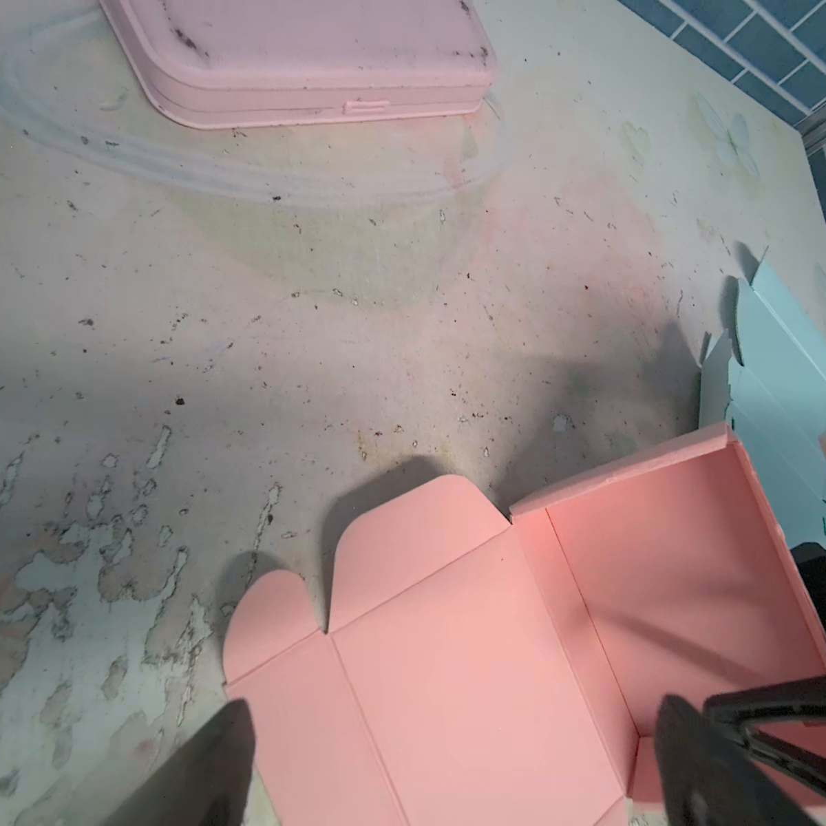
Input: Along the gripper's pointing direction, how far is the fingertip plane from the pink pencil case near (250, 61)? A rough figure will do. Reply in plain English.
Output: 19 cm in the pointing direction.
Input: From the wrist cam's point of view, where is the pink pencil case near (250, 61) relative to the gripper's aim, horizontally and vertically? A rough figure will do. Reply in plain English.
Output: Just 8 cm to the left and 14 cm up.
